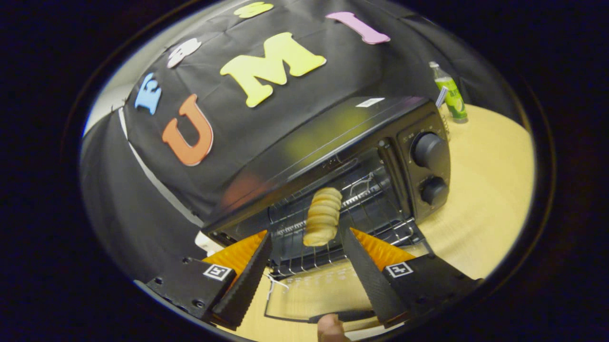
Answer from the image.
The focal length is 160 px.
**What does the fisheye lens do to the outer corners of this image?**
It leaves them black.

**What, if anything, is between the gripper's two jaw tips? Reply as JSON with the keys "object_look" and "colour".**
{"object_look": "ridged, bread-like roll", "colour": "yellowish tan"}

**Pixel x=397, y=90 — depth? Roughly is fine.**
about 424 millimeters

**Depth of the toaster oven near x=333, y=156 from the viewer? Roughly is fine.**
about 113 millimeters

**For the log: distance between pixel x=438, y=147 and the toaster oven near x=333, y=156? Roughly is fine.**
about 92 millimeters

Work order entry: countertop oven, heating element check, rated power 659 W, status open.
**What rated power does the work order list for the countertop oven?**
The work order lists a rated power of 659 W.

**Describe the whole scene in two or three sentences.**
A two-jawed gripper reaches toward an open black toaster oven on a light wooden table, with a ridged, bread-like item between its tips. Behind the oven, colourful letters are fixed to a black cloth, and a bottle with a green label stands off to the right. A fingertip shows at the bottom edge of the view.

